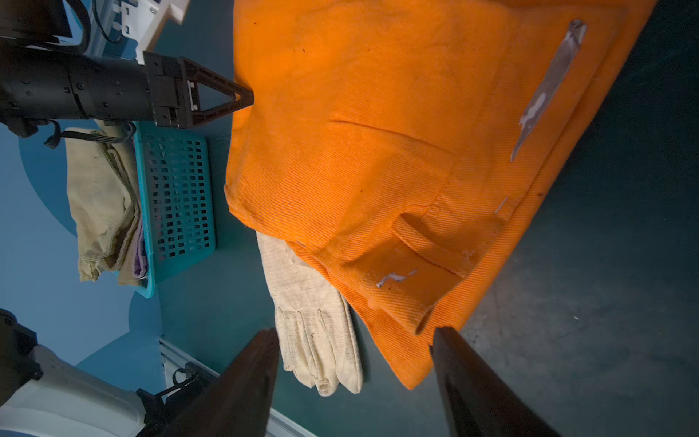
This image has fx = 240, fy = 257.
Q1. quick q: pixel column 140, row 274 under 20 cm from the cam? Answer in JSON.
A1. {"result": false}

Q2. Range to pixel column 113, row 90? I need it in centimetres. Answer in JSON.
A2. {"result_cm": 23.1}

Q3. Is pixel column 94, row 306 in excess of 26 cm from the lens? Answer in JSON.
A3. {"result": true}

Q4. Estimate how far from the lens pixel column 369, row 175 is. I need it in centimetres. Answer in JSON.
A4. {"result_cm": 20.0}

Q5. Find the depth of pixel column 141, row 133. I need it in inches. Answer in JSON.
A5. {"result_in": 12.8}

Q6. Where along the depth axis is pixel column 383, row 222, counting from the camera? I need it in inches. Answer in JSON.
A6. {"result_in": 7.5}

